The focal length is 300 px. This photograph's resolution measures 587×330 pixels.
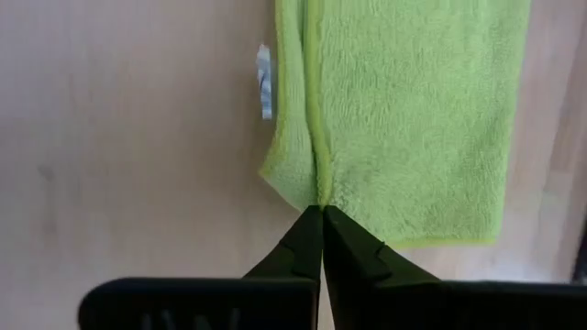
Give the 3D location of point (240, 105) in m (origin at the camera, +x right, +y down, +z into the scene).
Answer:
(-0.020, -0.022, 0.107)

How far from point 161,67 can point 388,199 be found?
110mm

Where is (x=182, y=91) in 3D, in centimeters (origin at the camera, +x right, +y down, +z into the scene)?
(-3.7, -2.5, 9.7)

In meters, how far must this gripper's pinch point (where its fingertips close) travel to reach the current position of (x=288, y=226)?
0.02

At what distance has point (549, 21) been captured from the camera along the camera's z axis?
0.19 m

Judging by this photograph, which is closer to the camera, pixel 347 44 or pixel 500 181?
pixel 347 44

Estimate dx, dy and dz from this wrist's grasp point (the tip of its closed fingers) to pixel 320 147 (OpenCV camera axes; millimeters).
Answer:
(0, -27, 12)

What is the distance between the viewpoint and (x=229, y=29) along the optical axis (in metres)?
0.10

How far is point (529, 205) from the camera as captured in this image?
0.722 feet

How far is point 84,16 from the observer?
82 mm

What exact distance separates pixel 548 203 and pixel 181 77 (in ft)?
0.93

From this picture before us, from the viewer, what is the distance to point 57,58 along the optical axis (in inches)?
3.20

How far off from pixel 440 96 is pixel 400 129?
0.03 metres

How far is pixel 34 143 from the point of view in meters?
0.08

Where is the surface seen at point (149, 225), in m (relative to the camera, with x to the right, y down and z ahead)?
(-0.050, 0.020, 0.100)

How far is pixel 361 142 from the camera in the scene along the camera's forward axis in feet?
0.44

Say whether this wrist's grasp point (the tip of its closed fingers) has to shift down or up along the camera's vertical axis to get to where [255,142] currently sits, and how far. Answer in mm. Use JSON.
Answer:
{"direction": "up", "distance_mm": 29}

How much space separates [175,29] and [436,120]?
0.411 ft

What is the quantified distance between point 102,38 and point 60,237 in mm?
61

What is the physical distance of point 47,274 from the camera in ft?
0.29

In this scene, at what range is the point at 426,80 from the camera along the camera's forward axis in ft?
0.47

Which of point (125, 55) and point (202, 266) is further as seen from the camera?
point (202, 266)

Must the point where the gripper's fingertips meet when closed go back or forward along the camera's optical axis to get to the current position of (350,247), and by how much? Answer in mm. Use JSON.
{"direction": "back", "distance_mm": 39}

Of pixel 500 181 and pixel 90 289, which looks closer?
pixel 90 289

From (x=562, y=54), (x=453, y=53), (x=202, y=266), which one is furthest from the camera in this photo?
(x=562, y=54)

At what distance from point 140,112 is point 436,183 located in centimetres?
14.0

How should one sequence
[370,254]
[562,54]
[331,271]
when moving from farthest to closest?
[562,54] > [331,271] > [370,254]
